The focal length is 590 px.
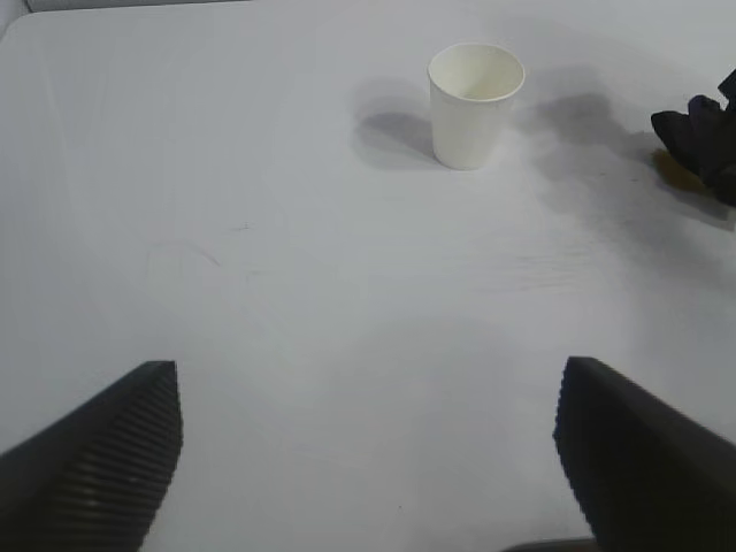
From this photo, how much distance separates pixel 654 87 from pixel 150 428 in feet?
1.90

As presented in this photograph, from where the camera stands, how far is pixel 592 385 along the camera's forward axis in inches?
4.24

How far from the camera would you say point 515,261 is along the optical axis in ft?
1.48

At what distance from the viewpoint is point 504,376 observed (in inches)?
15.58

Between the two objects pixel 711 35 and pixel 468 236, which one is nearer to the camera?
pixel 468 236

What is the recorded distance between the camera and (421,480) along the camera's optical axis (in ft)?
1.18

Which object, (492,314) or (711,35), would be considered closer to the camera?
(492,314)

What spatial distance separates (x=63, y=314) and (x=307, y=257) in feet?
0.58

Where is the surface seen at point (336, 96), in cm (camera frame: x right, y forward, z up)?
(-3.7, 56.3, 15.6)

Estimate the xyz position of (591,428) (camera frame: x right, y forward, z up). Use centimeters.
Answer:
(3.9, 10.8, -3.0)

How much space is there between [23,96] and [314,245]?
13.34 inches

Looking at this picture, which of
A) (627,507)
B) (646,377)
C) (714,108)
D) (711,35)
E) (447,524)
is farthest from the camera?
(711,35)

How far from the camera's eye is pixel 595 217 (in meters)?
0.47

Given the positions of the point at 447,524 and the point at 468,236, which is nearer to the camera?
the point at 447,524

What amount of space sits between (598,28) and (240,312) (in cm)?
46.8

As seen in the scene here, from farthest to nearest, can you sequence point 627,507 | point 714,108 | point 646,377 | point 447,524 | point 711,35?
point 711,35 > point 714,108 > point 646,377 > point 447,524 > point 627,507

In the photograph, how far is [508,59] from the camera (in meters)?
0.46

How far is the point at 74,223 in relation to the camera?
18.77 inches

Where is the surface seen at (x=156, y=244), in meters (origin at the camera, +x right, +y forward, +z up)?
(-0.170, 0.464, 0.013)

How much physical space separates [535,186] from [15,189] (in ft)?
1.42

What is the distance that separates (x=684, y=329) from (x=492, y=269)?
13.6 cm

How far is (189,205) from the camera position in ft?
1.60

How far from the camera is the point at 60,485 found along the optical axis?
0.08 m
